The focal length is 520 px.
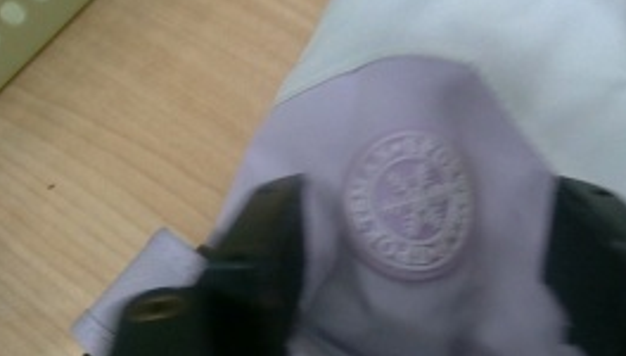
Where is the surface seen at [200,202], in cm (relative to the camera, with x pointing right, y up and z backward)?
(-4.1, -0.9, -19.7)

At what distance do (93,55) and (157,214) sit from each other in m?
0.088

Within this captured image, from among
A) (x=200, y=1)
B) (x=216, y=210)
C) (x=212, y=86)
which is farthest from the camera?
(x=200, y=1)

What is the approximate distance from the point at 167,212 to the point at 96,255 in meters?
0.030

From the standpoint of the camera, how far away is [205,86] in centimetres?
22.0

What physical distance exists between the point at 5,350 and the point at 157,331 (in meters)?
0.155

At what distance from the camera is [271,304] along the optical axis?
73mm

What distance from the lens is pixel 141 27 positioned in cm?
24.2

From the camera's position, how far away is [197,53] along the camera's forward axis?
22.8 centimetres

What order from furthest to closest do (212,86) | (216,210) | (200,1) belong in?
(200,1) > (212,86) > (216,210)

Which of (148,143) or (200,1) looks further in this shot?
(200,1)

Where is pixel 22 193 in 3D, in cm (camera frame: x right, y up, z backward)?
(-11.3, -0.6, -21.7)

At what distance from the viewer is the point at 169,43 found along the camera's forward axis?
9.23 inches

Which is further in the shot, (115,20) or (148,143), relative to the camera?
(115,20)

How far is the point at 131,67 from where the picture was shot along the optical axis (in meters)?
0.233

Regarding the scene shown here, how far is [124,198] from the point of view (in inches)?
8.06

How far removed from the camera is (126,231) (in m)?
0.198

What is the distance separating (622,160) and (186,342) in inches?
3.59

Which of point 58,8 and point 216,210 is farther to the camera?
point 58,8

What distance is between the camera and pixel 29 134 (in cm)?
22.9

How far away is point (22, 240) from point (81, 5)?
11.3cm

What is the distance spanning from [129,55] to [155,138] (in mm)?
47

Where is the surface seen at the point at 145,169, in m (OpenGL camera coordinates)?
(-0.064, 0.003, -0.208)
